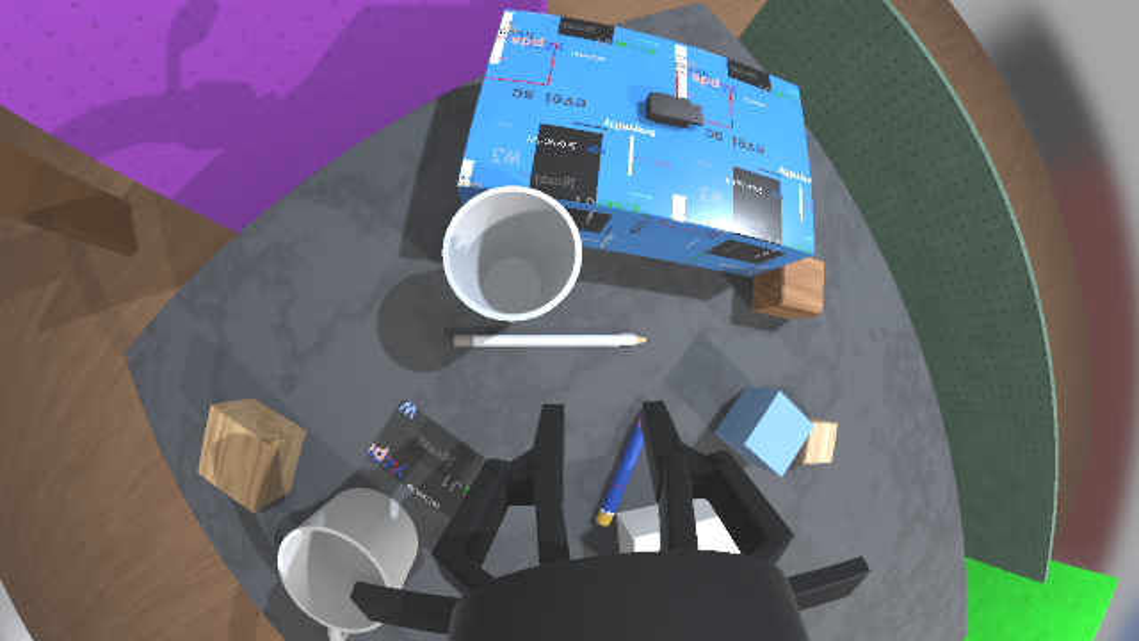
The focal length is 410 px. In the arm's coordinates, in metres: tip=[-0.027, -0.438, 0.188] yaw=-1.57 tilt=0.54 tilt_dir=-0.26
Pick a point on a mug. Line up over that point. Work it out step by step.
Mug: pixel (339, 563)
Where the gripper would land: (561, 387)
Error right in the image ≈ -0.176 m
Error up in the image ≈ -0.139 m
Image right, in the arm's axes = (cos(yaw), sin(yaw)) = (cos(-1.57), sin(-1.57)) = (0.001, -1.000)
Image up, in the arm's axes = (-sin(yaw), cos(yaw)) = (1.000, 0.001)
Move = error right × image right + error up × image up = -0.176 × (0.001, -1.000) + (-0.139) × (1.000, 0.001) = (-0.139, 0.176) m
New position = tip + move = (-0.027, -0.438) + (-0.139, 0.176) = (-0.166, -0.262) m
Length of the move = √((-0.139)² + 0.176²) = 0.224 m
Lined up before the move (within 0.02 m)? 0.224 ≥ 0.02, so no
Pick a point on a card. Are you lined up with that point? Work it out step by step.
Card: pixel (426, 458)
Where the gripper would land: (561, 387)
Error right in the image ≈ -0.098 m
Error up in the image ≈ -0.050 m
Image right, in the arm's axes = (cos(yaw), sin(yaw)) = (cos(-1.57), sin(-1.57)) = (0.001, -1.000)
Image up, in the arm's axes = (-sin(yaw), cos(yaw)) = (1.000, 0.001)
Move = error right × image right + error up × image up = -0.098 × (0.001, -1.000) + (-0.050) × (1.000, 0.001) = (-0.050, 0.098) m
New position = tip + move = (-0.027, -0.438) + (-0.050, 0.098) = (-0.077, -0.340) m
Length of the move = √((-0.050)² + 0.098²) = 0.110 m
Lined up (within 0.02 m)? 0.110 ≥ 0.02, so no
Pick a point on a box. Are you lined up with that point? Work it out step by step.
Box: pixel (634, 164)
Where the gripper would land: (561, 387)
Error right in the image ≈ 0.034 m
Error up in the image ≈ 0.128 m
Image right, in the arm's axes = (cos(yaw), sin(yaw)) = (cos(-1.57), sin(-1.57)) = (0.001, -1.000)
Image up, in the arm's axes = (-sin(yaw), cos(yaw)) = (1.000, 0.001)
Move = error right × image right + error up × image up = 0.034 × (0.001, -1.000) + 0.128 × (1.000, 0.001) = (0.128, -0.034) m
New position = tip + move = (-0.027, -0.438) + (0.128, -0.034) = (0.101, -0.472) m
Length of the move = √(0.128² + (-0.034)²) = 0.132 m
Lined up (within 0.02 m)? 0.132 ≥ 0.02, so no
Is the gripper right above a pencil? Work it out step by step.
Pencil: pixel (545, 340)
Where the gripper would land: (561, 387)
Error right in the image ≈ -0.011 m
Error up in the image ≈ 0.032 m
Image right, in the arm's axes = (cos(yaw), sin(yaw)) = (cos(-1.57), sin(-1.57)) = (0.001, -1.000)
Image up, in the arm's axes = (-sin(yaw), cos(yaw)) = (1.000, 0.001)
Move = error right × image right + error up × image up = -0.011 × (0.001, -1.000) + 0.032 × (1.000, 0.001) = (0.032, 0.011) m
New position = tip + move = (-0.027, -0.438) + (0.032, 0.011) = (0.005, -0.427) m
Length of the move = √(0.032² + 0.011²) = 0.034 m
Lined up (within 0.02 m)? 0.034 ≥ 0.02, so no
